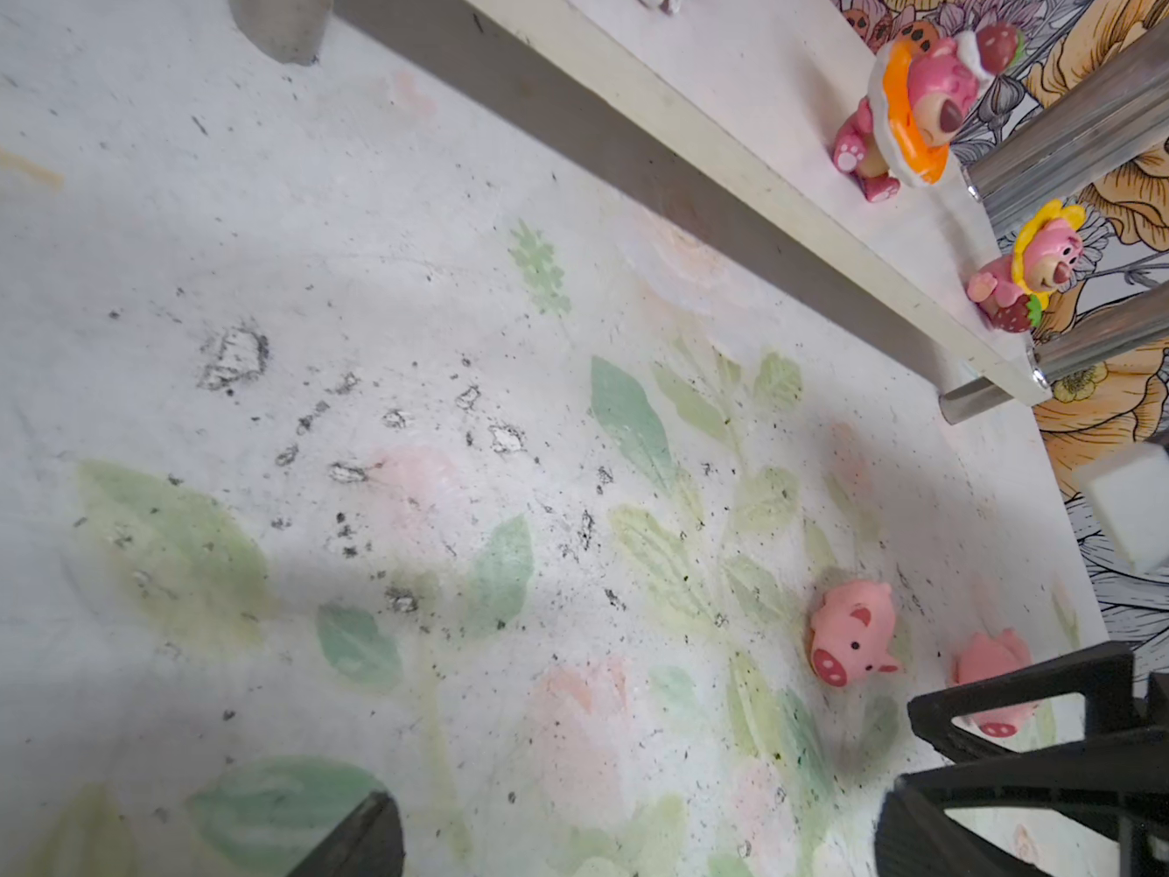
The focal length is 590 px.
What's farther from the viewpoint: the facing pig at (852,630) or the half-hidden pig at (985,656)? the half-hidden pig
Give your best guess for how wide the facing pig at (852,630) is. 38 mm
